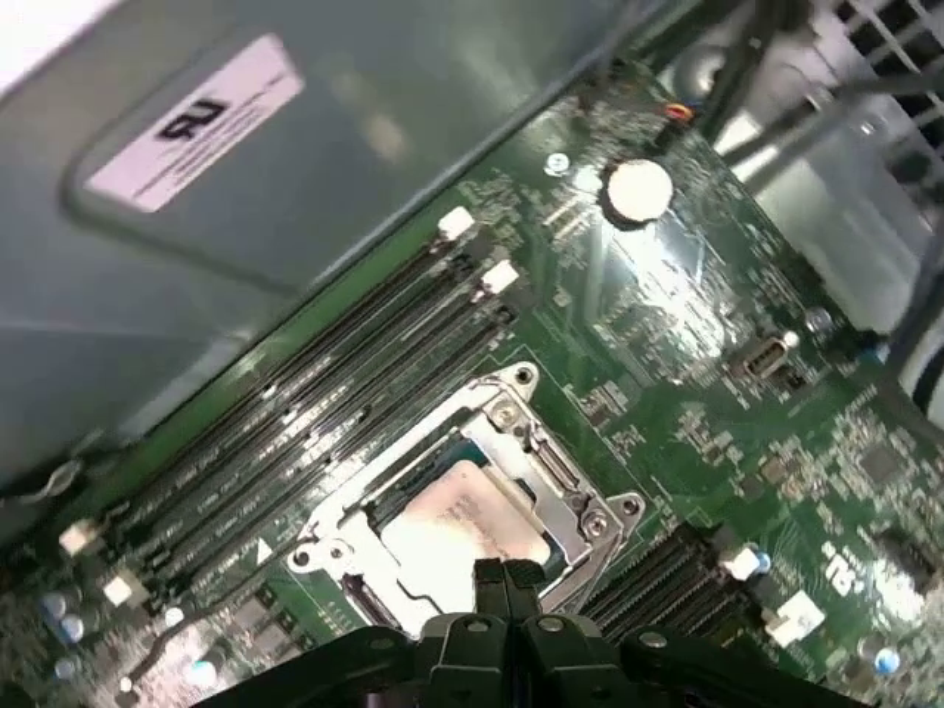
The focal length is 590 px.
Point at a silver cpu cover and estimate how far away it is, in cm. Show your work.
Location: (477, 483)
Endpoints: (368, 619), (568, 456)
Span in pixels = sqrt((568 - 368)**2 + (619 - 456)**2) = 258 px
Real span ~ 8.3 cm
Depth = focal length * real span / span in pixels = 590 * 8.3 / 258 = 19.0 cm
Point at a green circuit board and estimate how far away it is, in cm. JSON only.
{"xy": [801, 456], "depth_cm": 19.4}
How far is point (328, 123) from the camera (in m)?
0.103
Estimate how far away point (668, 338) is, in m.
0.192
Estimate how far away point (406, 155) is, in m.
0.145
